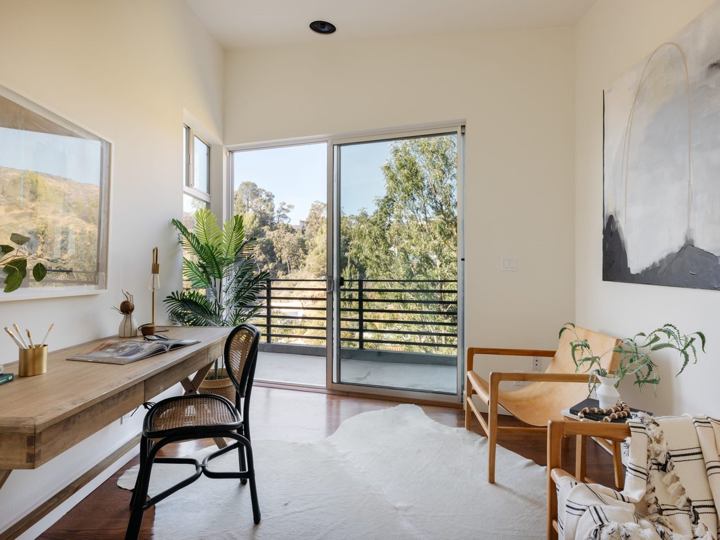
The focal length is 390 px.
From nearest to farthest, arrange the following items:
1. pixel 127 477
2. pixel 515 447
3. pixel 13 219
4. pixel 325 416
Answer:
pixel 13 219 < pixel 127 477 < pixel 515 447 < pixel 325 416

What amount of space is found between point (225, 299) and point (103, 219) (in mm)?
1230

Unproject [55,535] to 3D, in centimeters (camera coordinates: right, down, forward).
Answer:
(-125, 109, 158)

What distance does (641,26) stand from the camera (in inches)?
82.8

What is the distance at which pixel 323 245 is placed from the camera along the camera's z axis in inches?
136

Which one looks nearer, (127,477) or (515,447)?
(127,477)

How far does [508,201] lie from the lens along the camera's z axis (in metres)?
2.95

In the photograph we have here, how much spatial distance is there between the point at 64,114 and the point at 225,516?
6.33ft

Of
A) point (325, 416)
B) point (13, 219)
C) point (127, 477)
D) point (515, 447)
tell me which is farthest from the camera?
point (325, 416)

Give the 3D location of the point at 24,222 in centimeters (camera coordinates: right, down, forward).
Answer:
(-135, -19, 154)

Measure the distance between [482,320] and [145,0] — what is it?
3115 mm

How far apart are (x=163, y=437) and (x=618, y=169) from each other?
267cm

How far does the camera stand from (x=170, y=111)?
2.67 m

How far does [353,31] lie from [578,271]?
8.34 feet

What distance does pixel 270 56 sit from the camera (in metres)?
3.41

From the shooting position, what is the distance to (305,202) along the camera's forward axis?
11.5ft

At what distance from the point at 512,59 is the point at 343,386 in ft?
9.73

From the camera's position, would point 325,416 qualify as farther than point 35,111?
Yes

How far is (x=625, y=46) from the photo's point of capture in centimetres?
225

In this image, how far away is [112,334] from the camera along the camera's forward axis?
212 centimetres

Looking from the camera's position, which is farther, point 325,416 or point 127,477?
point 325,416

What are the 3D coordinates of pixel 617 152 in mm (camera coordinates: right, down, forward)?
(1502, -683, 2272)

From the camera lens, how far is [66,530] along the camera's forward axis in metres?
1.61
